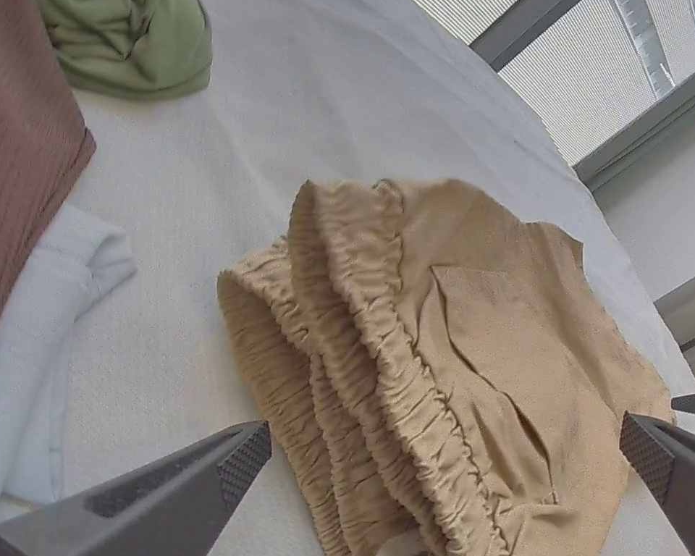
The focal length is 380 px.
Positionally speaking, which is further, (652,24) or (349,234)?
(652,24)

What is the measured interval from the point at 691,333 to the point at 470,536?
2.757 meters

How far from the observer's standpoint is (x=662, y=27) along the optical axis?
1085 millimetres

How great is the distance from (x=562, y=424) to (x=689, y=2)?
6.851ft

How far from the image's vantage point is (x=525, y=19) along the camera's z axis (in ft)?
3.608

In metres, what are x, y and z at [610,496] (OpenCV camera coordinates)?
(0.146, 0.136, 0.171)

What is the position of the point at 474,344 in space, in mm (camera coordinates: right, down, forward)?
(59, 33, 171)

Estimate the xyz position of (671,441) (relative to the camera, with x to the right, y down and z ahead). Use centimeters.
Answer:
(6.9, 3.9, 6.1)

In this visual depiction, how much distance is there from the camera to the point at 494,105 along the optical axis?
2.403 ft

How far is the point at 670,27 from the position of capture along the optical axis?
1.082m

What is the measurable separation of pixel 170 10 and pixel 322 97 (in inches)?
5.04

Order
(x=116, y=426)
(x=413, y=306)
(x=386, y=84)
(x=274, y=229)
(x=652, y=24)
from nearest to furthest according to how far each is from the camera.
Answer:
1. (x=116, y=426)
2. (x=413, y=306)
3. (x=274, y=229)
4. (x=386, y=84)
5. (x=652, y=24)

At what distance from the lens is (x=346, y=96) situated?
0.280 metres

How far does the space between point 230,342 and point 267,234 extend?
5.6 centimetres

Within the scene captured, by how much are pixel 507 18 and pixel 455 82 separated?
960 mm

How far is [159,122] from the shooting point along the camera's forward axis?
16.2 centimetres

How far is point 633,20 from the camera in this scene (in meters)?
1.071

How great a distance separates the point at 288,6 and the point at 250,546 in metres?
0.383

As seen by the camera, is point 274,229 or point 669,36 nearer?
point 274,229

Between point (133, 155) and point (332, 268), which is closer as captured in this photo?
point (332, 268)

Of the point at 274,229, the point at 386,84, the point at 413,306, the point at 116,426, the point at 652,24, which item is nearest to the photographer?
the point at 116,426

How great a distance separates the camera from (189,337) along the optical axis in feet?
0.419

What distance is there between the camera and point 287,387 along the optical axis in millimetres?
124
